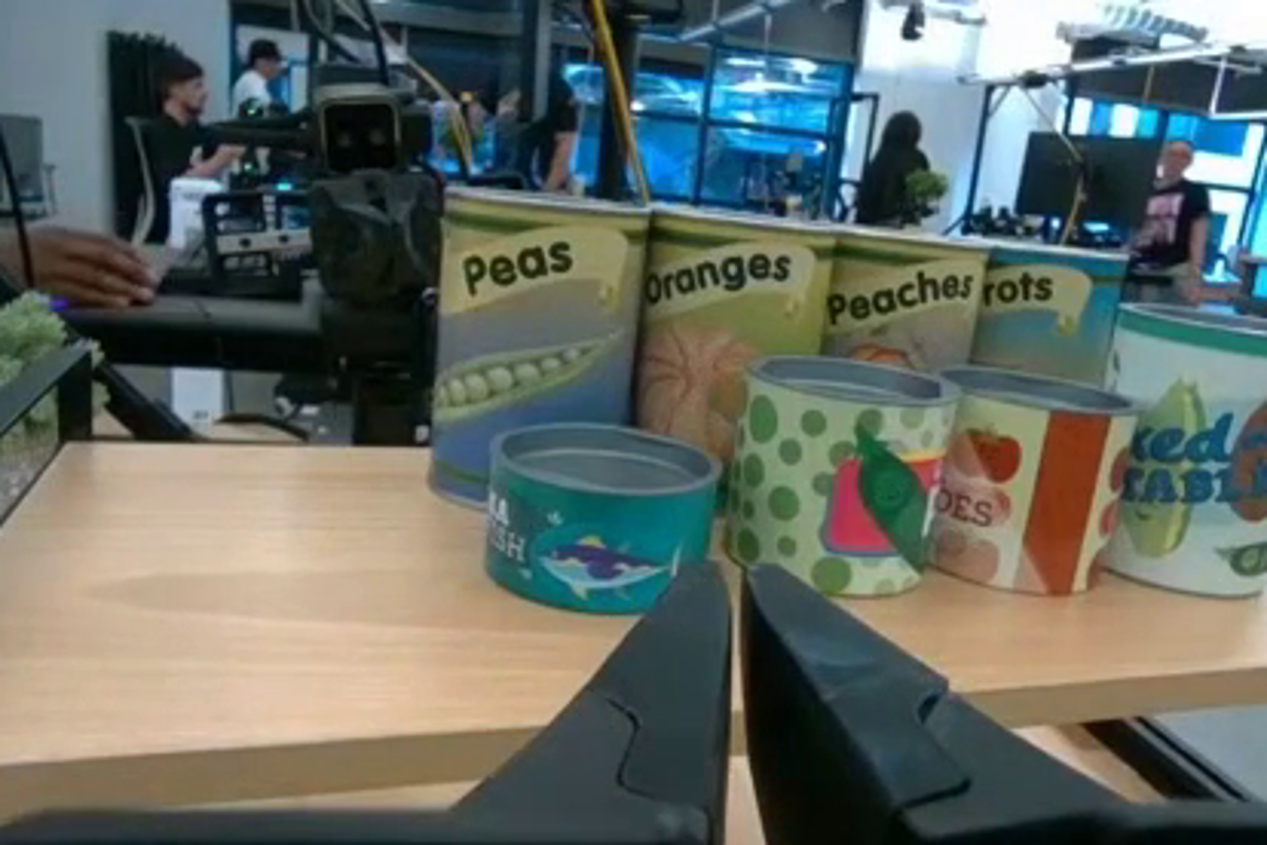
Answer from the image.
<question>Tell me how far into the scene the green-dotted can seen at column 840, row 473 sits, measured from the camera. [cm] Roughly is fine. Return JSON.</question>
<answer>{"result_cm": 27}</answer>
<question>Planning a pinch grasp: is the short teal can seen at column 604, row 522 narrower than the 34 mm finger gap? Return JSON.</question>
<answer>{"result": false}</answer>
